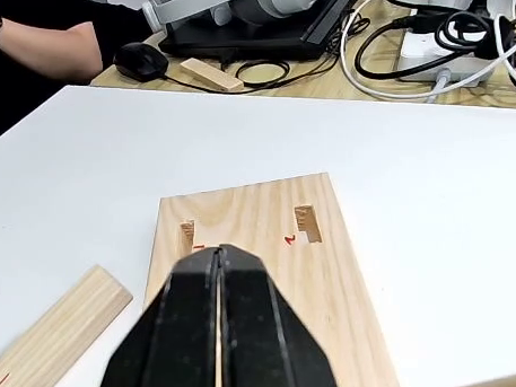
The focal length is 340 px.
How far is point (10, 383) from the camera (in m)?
0.19
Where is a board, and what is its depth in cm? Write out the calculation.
Pixel: (14, 384)
Opposite edges: (19, 338), (59, 378)
Size in the image = √((59 − 19)² + (378 − 338)²) = 57 px
Actual size ≈ 3.5 cm
Depth = focal length × actual size / size in the image = 340 × 3.5 / 57 = 20.9 cm
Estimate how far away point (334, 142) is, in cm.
28.0
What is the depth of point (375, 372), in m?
0.14
